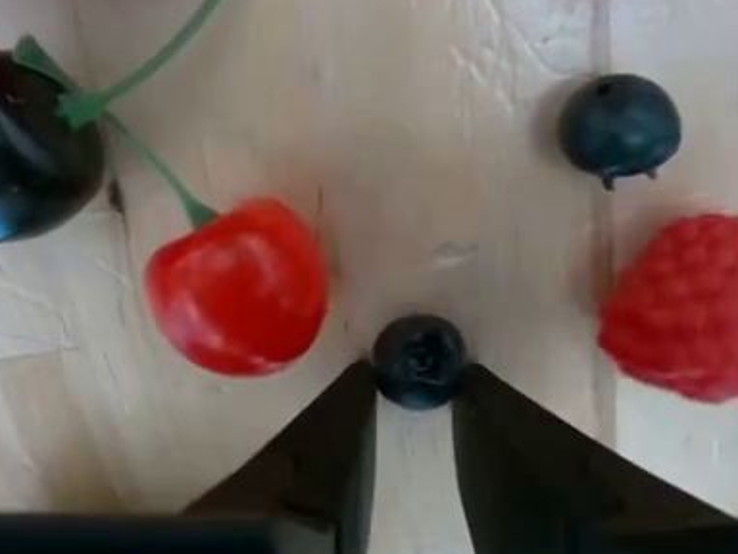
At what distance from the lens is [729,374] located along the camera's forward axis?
8.6 centimetres

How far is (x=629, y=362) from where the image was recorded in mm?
93

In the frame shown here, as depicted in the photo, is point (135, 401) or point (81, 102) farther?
point (135, 401)

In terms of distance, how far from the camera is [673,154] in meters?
0.088

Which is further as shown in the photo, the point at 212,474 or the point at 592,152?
the point at 212,474

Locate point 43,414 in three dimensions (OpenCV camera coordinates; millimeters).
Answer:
(-57, 24, 108)

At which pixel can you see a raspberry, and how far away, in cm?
(694, 308), 8.6 cm

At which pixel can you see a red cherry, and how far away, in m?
[237,287], 0.077 m

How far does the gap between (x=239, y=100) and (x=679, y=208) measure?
0.065 metres

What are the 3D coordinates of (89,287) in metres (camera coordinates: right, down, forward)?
(-0.044, 0.002, 0.098)

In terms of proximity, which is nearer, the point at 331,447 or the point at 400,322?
the point at 331,447

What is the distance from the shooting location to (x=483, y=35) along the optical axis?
0.272 ft

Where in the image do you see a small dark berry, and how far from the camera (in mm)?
[421, 356], 97 mm

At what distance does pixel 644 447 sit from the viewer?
0.107 m

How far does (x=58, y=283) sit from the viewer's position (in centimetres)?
9.8

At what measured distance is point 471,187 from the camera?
0.091 m

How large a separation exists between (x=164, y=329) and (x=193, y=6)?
0.043 m

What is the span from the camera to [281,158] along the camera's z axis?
0.090 m

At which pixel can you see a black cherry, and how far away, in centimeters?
(0, 147), 7.3 centimeters

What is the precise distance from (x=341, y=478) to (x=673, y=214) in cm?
6.2

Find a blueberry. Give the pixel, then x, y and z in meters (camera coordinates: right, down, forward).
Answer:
(623,129), at (0.033, -0.019, 0.081)

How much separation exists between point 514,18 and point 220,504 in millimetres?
69
